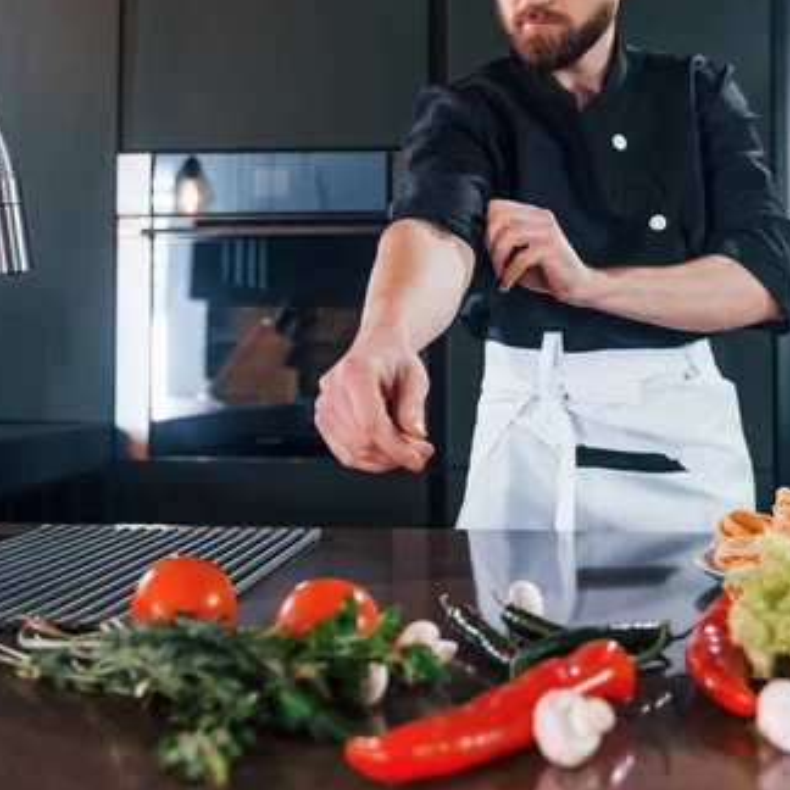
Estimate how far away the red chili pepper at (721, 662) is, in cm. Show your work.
Edges: (716, 596), (751, 717)
Actual size ≈ 7.8 cm
Size in the image = √((751 − 716)² + (717 − 596)²) = 126 px
Focal length ≈ 1230 px
Distance = focal length × actual size ÷ size in the image = 1230 × 7.8 ÷ 126 = 76.1 cm
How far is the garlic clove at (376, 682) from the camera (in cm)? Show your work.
Edges: (380, 663), (371, 706)
Actual size ≈ 2.7 cm
Size in the image = √((380 − 371)² + (706 − 663)²) = 44 px
Distance = focal length × actual size ÷ size in the image = 1230 × 2.7 ÷ 44 = 75.5 cm
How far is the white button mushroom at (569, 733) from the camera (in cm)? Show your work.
Edges: (532, 724), (615, 724)
Actual size ≈ 4.3 cm
Size in the image = 615 − 532 = 83 px
Distance = focal length × actual size ÷ size in the image = 1230 × 4.3 ÷ 83 = 63.7 cm
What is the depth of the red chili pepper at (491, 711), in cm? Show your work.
Edges: (361, 773), (633, 664)
Actual size ≈ 15.5 cm
Size in the image = √((633 − 361)² + (773 − 664)²) = 293 px
Distance = focal length × actual size ÷ size in the image = 1230 × 15.5 ÷ 293 = 65.1 cm
